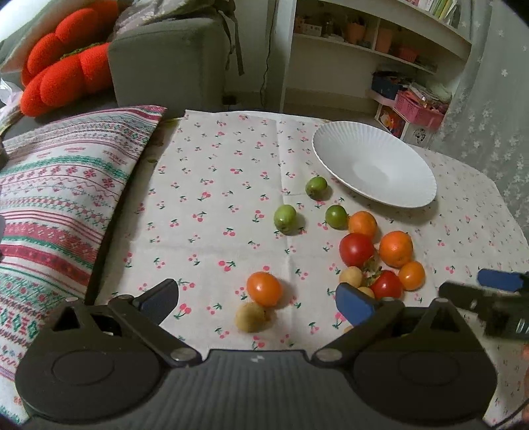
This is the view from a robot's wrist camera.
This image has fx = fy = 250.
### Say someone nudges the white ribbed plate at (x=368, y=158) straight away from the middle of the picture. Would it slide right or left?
right

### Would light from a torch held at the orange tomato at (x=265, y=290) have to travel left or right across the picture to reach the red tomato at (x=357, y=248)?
right

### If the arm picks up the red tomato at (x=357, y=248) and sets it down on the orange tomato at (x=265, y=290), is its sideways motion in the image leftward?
yes

